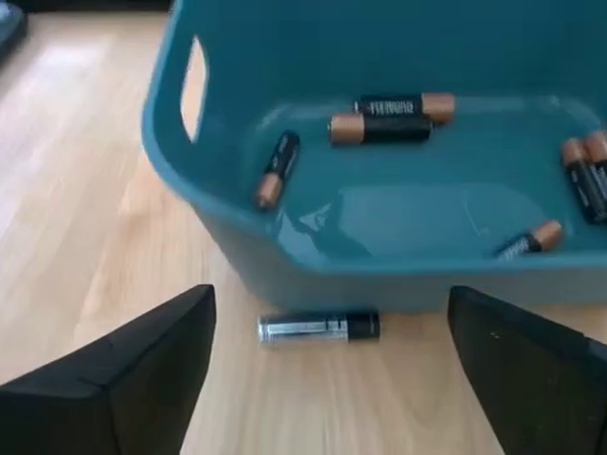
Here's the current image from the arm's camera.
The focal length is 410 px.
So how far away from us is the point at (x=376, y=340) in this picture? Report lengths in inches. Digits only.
5.3
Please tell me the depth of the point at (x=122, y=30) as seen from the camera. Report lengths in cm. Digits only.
24.4
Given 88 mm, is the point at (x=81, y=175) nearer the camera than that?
no
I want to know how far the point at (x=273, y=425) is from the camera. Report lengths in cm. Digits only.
12.1
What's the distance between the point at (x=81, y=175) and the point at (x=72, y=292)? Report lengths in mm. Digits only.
58
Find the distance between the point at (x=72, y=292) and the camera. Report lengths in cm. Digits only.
14.7
